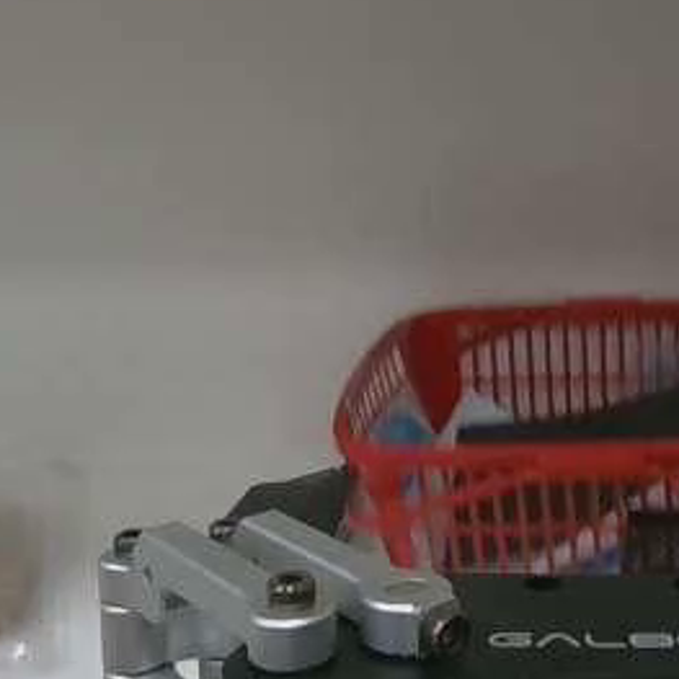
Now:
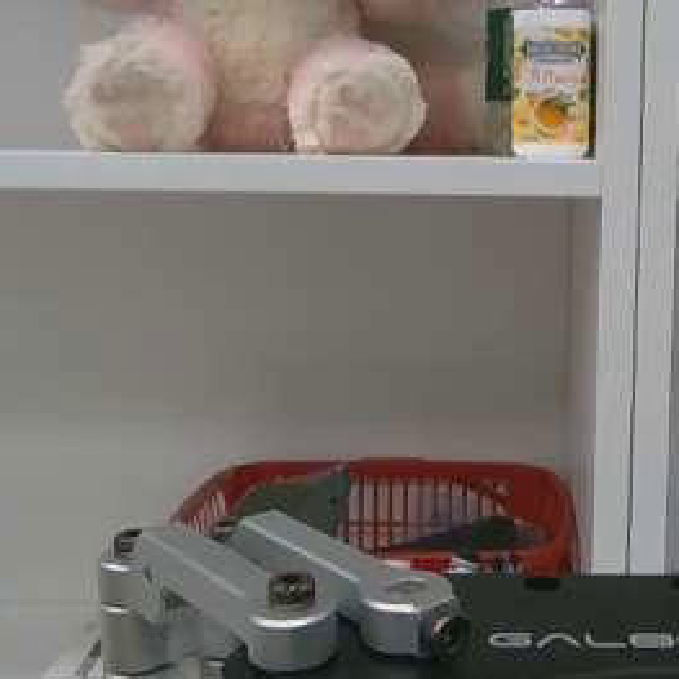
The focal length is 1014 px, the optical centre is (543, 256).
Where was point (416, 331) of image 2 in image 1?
[625, 138]
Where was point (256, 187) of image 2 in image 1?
out of view
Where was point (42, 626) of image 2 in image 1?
[210, 502]
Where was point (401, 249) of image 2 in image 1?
[600, 29]
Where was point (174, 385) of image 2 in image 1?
[328, 221]
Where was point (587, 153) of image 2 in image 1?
out of view
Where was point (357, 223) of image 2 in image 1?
out of view
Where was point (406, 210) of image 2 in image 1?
out of view
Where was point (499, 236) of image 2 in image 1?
out of view
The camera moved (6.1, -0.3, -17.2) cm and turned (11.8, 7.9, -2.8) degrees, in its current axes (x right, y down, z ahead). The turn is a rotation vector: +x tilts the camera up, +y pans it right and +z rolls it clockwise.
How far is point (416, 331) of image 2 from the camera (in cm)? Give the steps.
Match in image 1: (625, 138)
Lens distortion: small
Without the rotation = (625, 138) rotated by (-11.8, -7.9, 2.8) degrees = (485, 349)
Disparity in x = 485 − 416 = 69 px
Pixels from centre = 485 − 543 = -58 px
Depth = (focal length × move right − pixels from centre × move ahead) / disparity = (1014 × 6.1 − (-58) × (-17.2)) / 69 = (6185.4 − 997.6) / 69 = 5187.8 / 69 = 75.2 cm
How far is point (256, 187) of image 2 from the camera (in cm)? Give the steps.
Match in image 1: out of view, so can't triangulate
Depth ≈ 49.9 cm
